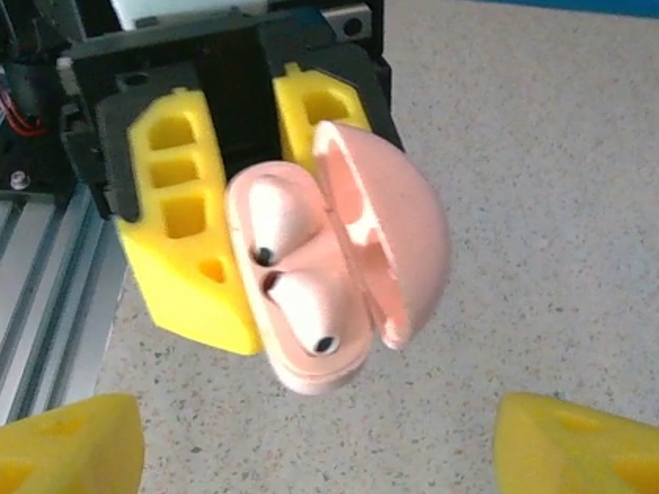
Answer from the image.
what depth is the case lid at
Report lengths in inches. Round it. Number only. 4
What distance is the pink case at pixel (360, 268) from the camera at (inches)? Round it. Number only. 5
